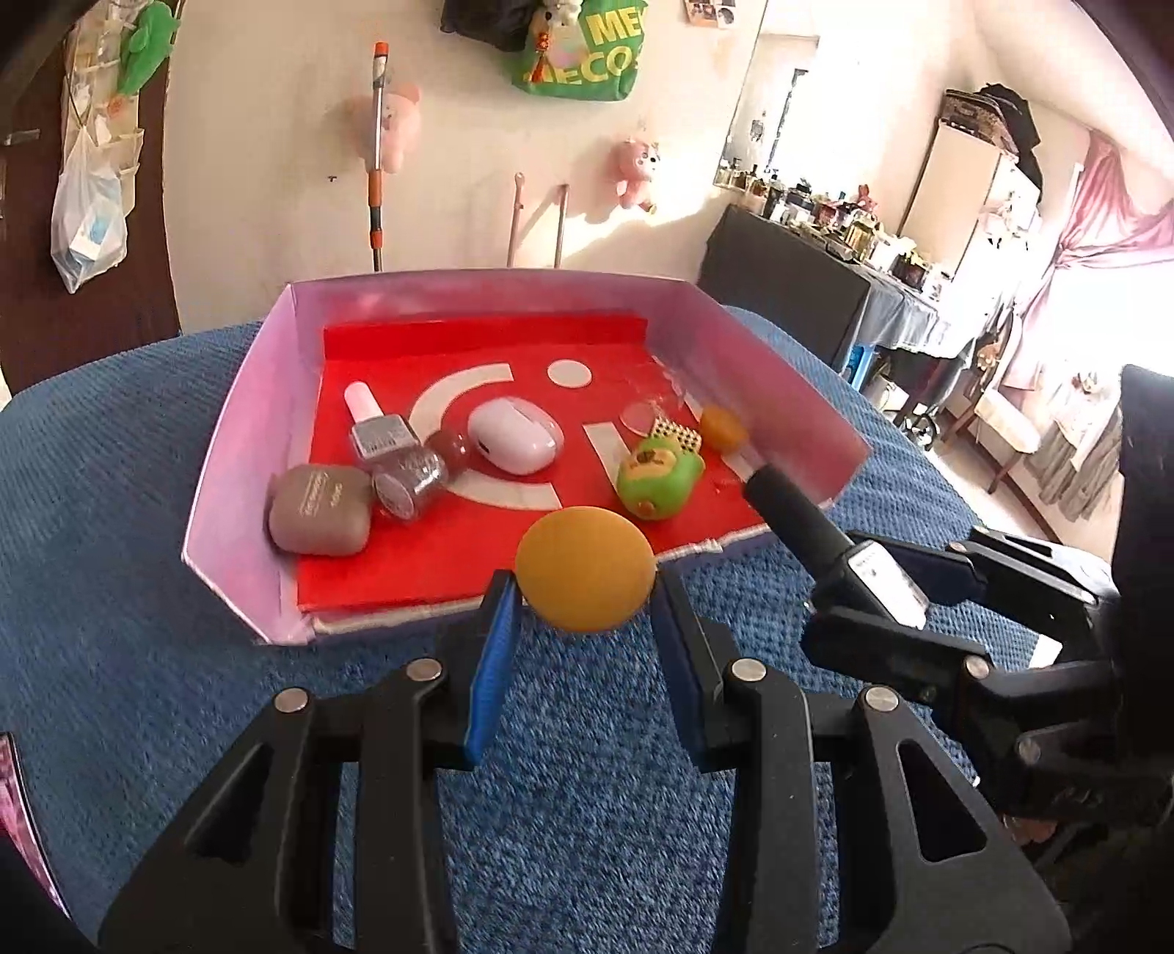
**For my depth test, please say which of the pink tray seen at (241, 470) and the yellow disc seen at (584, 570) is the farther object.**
pink tray

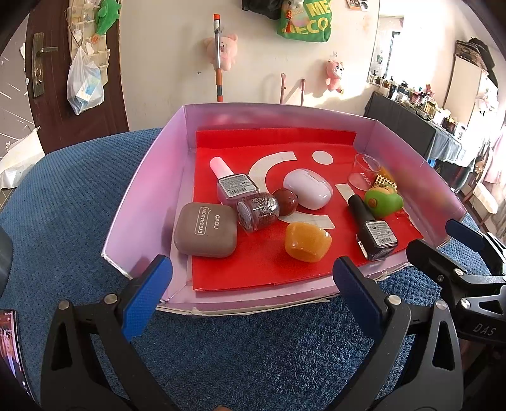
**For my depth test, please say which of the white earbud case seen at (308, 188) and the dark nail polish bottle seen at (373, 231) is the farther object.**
white earbud case

